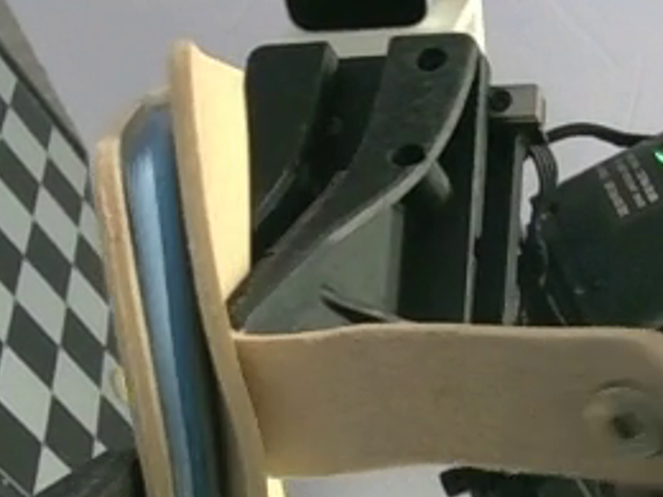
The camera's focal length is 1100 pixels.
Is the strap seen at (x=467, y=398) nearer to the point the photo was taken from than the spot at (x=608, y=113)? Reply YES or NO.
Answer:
YES
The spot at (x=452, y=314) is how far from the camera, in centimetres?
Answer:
That's 25.6cm.
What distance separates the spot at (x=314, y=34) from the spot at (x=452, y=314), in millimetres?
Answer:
~106mm
